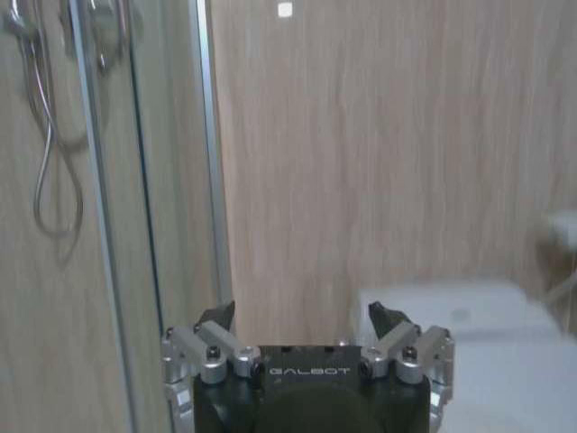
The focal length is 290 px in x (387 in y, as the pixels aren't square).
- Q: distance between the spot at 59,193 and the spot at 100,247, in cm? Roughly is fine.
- 17 cm.
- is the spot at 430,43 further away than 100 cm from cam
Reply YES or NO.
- NO.
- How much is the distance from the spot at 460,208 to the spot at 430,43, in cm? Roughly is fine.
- 37 cm.
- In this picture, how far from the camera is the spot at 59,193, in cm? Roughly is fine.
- 89 cm.
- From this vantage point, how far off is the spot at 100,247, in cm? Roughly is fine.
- 90 cm.
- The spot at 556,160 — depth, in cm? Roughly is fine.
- 86 cm.
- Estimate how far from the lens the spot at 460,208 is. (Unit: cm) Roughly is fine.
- 89 cm.
